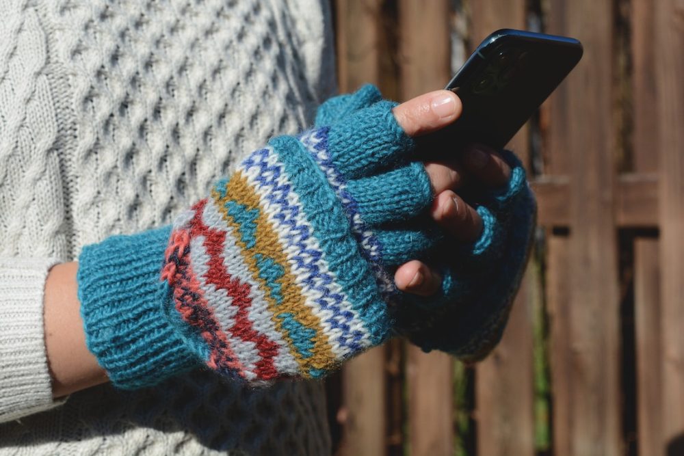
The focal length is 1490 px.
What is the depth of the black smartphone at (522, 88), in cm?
67.3
